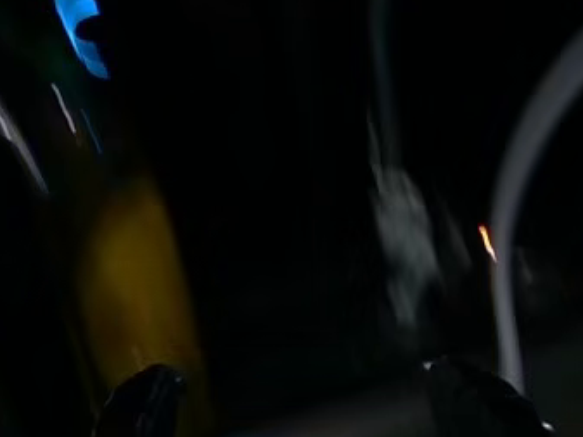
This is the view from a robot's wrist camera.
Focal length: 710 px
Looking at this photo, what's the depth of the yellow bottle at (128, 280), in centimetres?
Approx. 41.8cm
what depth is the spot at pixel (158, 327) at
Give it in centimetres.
Approx. 42.6cm
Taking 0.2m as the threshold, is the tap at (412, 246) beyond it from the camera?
Yep
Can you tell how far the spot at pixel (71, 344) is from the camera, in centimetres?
Approx. 40.9cm
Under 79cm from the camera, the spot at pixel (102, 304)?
Yep
